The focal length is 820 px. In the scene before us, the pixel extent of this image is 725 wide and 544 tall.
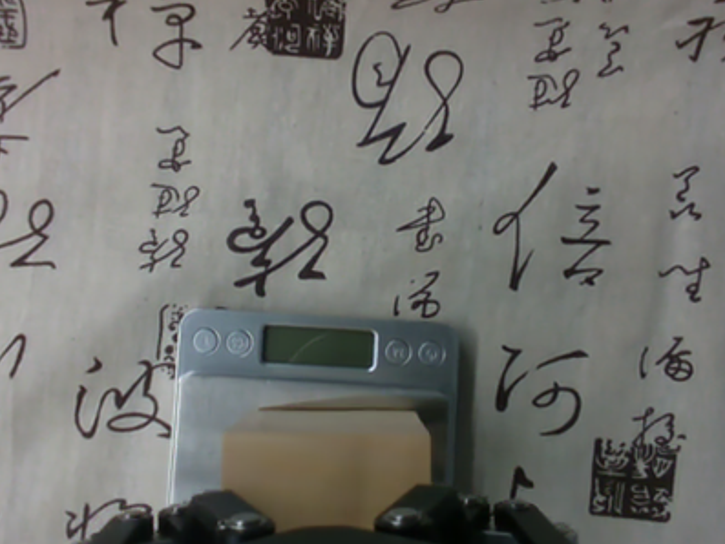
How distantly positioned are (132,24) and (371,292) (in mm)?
140

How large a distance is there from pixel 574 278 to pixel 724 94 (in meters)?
0.09

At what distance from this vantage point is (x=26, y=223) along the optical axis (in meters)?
0.32

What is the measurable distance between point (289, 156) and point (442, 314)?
3.36 inches

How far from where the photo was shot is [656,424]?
1.040ft

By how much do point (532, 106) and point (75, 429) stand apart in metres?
0.21

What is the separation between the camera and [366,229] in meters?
0.32

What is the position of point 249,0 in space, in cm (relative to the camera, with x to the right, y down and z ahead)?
(-4.2, -10.2, 30.8)

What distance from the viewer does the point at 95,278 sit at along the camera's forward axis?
1.034 ft

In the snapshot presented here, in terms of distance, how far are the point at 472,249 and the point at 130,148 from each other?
138mm

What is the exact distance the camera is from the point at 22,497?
0.31 metres

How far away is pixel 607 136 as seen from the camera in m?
0.32

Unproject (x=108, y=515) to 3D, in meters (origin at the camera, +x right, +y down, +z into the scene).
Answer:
(-0.096, 0.092, 0.309)

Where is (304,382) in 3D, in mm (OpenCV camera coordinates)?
(-22, 41, 305)

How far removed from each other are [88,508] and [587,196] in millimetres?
225

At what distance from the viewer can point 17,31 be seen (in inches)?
12.61

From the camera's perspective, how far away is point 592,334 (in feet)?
1.04

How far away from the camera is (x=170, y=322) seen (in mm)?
314
